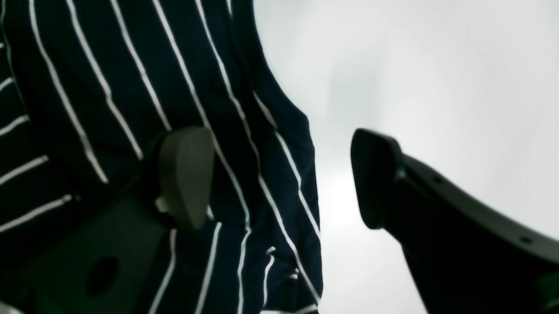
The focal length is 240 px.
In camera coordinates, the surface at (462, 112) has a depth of 219 mm.
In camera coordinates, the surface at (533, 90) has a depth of 238 mm.
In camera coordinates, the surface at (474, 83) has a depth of 220 mm.
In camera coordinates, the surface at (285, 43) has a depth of 177 mm.
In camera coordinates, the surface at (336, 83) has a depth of 189 mm.
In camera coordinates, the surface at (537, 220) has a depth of 253 mm.
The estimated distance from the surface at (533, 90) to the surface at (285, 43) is 260 mm.
